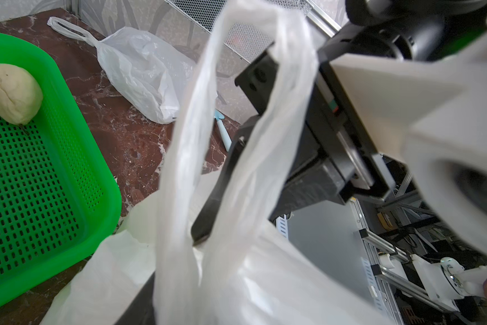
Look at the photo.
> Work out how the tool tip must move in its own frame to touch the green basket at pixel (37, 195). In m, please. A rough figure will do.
0.29 metres left / 0.10 metres down / 0.18 metres forward
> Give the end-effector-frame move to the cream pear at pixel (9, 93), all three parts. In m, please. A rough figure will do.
0.34 metres left / 0.04 metres up / 0.25 metres forward
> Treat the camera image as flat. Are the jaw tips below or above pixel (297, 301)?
above
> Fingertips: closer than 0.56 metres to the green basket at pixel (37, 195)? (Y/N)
Y
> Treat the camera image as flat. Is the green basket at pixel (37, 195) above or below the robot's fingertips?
above
